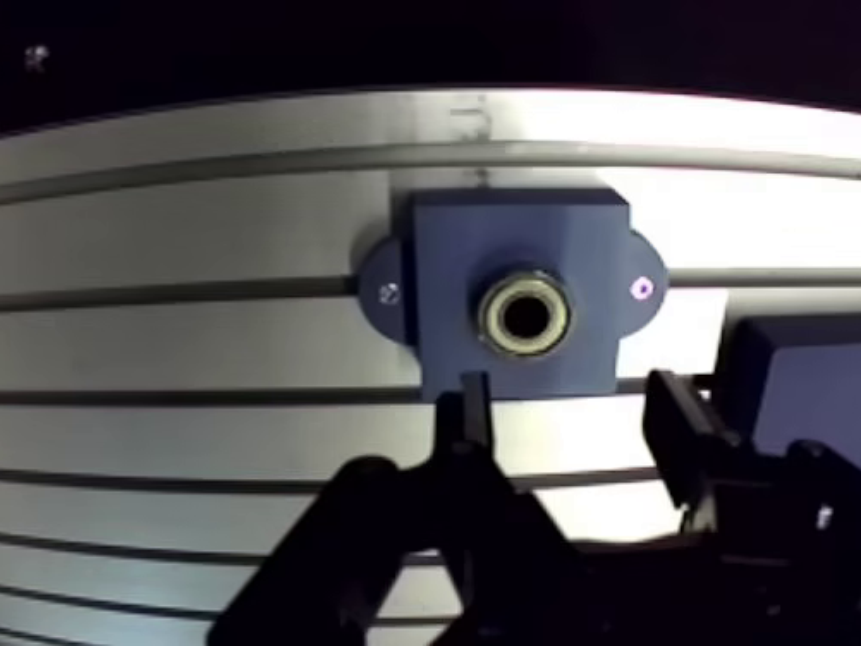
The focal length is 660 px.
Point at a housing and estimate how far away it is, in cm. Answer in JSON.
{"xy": [451, 249], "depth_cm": 22.4}
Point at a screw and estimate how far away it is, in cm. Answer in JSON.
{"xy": [389, 292], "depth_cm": 24.5}
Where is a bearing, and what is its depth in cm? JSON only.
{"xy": [523, 315], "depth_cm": 23.2}
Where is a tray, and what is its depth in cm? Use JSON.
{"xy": [837, 387], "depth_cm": 27.7}
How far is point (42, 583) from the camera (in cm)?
32.9
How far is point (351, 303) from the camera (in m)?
0.256
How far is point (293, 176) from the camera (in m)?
0.234
